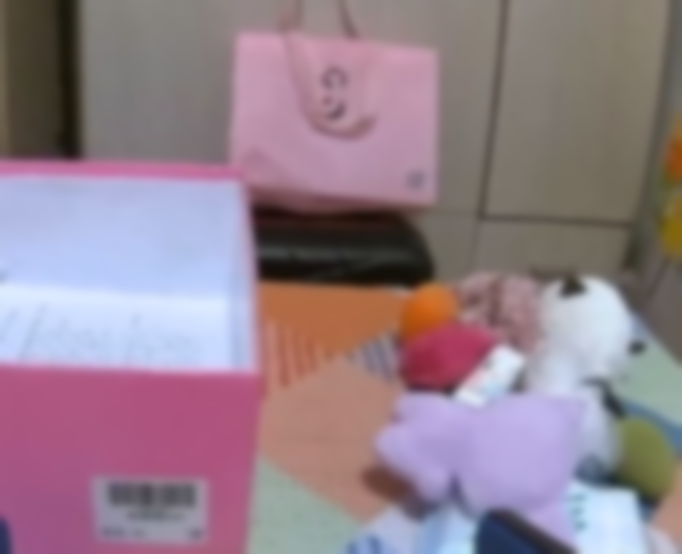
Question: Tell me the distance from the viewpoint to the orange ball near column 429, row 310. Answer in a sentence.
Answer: I'd say 506 mm.

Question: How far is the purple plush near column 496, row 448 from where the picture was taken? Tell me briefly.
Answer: 339 mm or so.

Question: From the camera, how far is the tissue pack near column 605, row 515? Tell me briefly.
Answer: Looks like 349 mm.

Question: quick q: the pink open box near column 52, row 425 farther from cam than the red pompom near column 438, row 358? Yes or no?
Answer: no

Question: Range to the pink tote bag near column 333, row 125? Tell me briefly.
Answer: Approximately 1072 mm.

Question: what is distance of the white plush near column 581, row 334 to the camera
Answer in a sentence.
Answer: It's 477 mm away.

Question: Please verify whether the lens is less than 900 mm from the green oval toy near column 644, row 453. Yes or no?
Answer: yes

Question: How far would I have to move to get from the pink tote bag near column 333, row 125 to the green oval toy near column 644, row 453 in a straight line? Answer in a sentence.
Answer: I'd say 779 mm.

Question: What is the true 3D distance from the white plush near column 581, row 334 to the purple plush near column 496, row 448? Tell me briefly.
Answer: Best guess: 169 mm.

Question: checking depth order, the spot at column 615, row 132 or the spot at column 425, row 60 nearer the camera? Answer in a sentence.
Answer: That's the spot at column 425, row 60.

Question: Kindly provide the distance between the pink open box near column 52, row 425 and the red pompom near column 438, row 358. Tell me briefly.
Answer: Looks like 258 mm.

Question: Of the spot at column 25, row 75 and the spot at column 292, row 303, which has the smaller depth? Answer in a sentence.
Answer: That's the spot at column 292, row 303.

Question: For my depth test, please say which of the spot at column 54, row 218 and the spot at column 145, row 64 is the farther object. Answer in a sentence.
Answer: It's the spot at column 145, row 64.

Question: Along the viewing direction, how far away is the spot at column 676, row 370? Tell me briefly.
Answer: About 549 mm.

